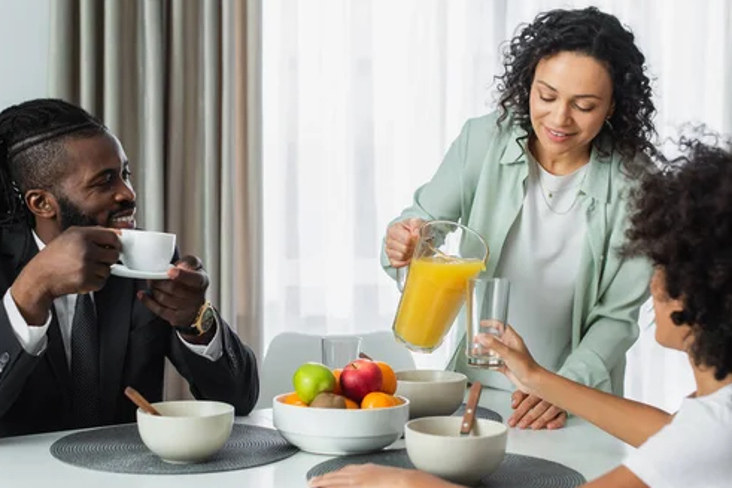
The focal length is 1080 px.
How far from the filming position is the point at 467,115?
143 inches

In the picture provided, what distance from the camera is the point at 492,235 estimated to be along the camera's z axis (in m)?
2.30

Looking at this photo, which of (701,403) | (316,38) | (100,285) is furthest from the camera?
(316,38)

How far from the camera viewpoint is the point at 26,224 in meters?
1.95

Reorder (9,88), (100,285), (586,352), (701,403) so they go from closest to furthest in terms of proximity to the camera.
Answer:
(701,403) → (100,285) → (586,352) → (9,88)

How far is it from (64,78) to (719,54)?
2.43 m

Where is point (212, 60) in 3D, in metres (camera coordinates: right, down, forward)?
(-0.43, -0.51, 3.04)

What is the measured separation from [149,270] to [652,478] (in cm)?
83

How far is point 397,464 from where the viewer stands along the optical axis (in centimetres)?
155

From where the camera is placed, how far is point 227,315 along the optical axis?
3119 mm

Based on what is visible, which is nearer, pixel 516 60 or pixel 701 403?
pixel 701 403

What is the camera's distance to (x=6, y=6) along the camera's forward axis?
109 inches

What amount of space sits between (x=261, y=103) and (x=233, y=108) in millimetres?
98

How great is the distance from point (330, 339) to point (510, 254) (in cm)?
64

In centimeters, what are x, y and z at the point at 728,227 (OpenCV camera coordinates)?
(41, -2, 124)

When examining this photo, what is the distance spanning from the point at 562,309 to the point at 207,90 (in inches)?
50.5

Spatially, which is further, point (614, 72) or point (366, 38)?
point (366, 38)

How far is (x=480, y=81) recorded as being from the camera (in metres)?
3.66

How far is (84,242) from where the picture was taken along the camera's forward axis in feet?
5.34

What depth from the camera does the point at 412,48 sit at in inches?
138

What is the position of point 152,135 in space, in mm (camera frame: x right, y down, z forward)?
(-579, -296, 2941)

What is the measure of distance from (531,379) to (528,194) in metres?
0.67

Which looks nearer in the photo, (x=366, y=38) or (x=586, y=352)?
(x=586, y=352)
